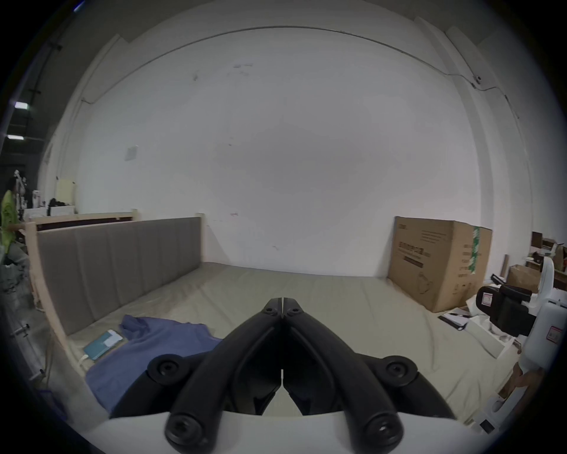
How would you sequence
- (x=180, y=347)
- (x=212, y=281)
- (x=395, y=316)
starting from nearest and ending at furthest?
1. (x=180, y=347)
2. (x=395, y=316)
3. (x=212, y=281)

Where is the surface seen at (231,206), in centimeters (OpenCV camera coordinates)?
(-39.0, -15.8, 122.2)

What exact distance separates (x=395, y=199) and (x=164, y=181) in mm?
1985

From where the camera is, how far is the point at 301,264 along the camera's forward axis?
1.220 m

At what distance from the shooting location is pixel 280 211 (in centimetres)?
120.1

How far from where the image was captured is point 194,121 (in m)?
1.177

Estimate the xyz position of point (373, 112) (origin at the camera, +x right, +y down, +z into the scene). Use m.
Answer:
(0.752, -0.973, 1.064)

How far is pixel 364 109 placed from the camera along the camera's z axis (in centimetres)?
107.0

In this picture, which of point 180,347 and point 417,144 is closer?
point 180,347

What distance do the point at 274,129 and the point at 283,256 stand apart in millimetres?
968

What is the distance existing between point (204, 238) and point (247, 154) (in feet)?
2.431

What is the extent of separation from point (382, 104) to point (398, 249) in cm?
124.7

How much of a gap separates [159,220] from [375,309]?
3.959 feet

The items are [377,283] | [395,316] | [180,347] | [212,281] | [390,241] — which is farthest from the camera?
[390,241]

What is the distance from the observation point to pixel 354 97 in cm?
106.3

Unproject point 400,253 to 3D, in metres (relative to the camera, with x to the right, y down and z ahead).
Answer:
(0.858, 0.187, 1.035)

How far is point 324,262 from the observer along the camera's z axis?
3.961 ft

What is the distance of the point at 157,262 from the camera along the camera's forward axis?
2.320 feet

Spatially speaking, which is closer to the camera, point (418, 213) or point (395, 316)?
point (395, 316)

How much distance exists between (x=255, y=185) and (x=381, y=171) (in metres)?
0.973

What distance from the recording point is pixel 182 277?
882 mm

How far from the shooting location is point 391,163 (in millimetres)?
1100

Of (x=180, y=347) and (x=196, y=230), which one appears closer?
(x=180, y=347)
